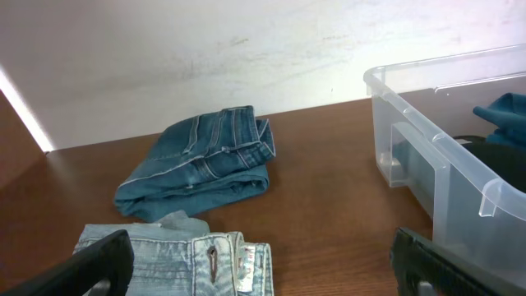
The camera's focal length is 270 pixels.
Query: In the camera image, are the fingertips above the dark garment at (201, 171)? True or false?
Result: False.
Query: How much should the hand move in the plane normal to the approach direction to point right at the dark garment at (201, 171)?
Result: Left by 3.3 in, down by 4.6 in.
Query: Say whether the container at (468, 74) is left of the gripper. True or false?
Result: False.
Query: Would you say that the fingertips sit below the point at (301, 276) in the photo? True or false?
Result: False.
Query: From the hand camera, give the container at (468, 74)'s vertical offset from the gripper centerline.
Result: Up by 0.2 in.
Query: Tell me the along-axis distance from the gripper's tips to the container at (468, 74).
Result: 11.4 in.
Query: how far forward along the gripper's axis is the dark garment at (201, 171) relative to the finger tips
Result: 9.6 in.
